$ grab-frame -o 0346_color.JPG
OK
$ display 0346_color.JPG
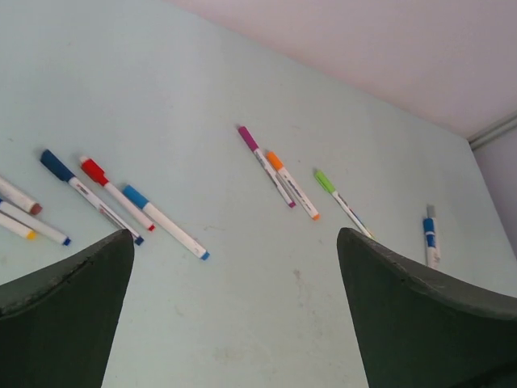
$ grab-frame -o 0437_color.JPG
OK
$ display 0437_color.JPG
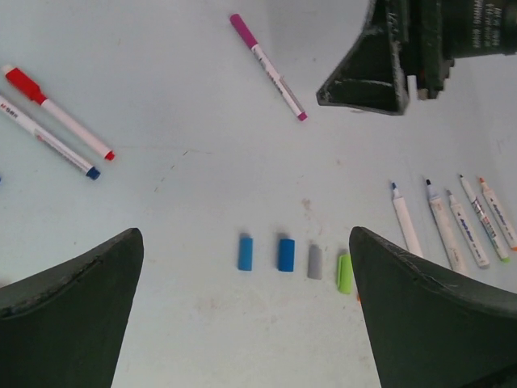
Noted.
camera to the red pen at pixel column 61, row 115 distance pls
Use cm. ~28.9 centimetres
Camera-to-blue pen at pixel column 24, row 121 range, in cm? ~27.5 centimetres
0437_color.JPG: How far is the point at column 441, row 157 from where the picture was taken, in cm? ~48.2 centimetres
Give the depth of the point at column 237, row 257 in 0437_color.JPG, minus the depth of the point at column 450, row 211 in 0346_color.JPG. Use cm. -40.1 centimetres
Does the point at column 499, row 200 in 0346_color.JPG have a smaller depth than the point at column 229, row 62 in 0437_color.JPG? no
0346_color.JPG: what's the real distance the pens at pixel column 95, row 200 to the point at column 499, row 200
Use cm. ~93.2 centimetres
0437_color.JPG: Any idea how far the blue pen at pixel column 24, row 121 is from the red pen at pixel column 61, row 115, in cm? ~2.7 centimetres
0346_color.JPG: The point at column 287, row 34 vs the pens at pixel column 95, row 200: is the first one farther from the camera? yes
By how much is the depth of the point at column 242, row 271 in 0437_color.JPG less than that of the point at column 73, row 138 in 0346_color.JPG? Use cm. 5.6 centimetres
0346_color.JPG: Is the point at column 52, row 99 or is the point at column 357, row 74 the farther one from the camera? the point at column 357, row 74
